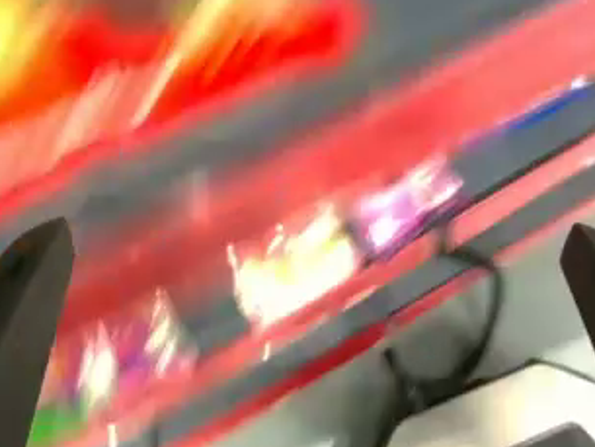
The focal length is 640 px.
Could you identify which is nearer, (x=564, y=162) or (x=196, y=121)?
(x=196, y=121)

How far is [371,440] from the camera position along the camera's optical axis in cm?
106.7

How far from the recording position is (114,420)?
0.58 m

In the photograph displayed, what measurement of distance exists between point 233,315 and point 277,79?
0.41 m

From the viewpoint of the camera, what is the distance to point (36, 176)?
0.655 ft

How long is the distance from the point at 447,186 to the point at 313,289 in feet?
0.55

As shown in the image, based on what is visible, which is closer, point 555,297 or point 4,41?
point 4,41

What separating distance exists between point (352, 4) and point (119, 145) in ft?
0.31

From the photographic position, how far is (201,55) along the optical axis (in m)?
0.20

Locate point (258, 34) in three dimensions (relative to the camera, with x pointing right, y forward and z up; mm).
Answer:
(-12, 207, 59)

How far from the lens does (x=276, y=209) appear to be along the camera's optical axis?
22.1 cm

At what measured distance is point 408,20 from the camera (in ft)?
0.75

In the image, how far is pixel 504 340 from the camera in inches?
44.41

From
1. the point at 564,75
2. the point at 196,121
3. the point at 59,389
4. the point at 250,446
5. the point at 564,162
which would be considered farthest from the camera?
the point at 250,446

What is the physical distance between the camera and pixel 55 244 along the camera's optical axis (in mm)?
114

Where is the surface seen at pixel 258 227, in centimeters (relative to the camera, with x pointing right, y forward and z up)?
(-1.3, 22.1, -0.2)

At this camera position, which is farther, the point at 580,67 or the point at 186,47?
the point at 580,67

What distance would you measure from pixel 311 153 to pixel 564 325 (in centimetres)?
106.9

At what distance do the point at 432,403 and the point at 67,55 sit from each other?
1001 millimetres

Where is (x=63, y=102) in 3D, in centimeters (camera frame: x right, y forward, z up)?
(-6.9, 19.2, 3.6)

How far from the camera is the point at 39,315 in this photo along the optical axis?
108 mm

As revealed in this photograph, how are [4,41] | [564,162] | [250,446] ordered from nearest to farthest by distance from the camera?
[4,41] → [564,162] → [250,446]

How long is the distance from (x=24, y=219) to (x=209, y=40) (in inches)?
3.16
